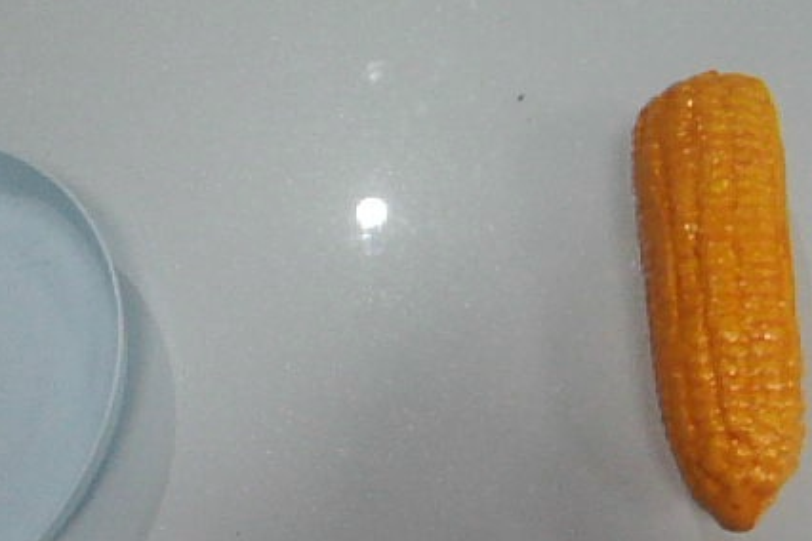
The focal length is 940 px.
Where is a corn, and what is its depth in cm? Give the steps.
Position in the image: (706, 141)
Edges: (700, 75), (741, 531)
Size in pixels = √((741 - 700)² + (531 - 75)²) = 458 px
Real size ≈ 13.3 cm
Depth = focal length × real size / size in pixels = 940 × 13.3 / 458 = 27.3 cm
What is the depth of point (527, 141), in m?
0.327
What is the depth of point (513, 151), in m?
0.326
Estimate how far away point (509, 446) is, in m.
0.294
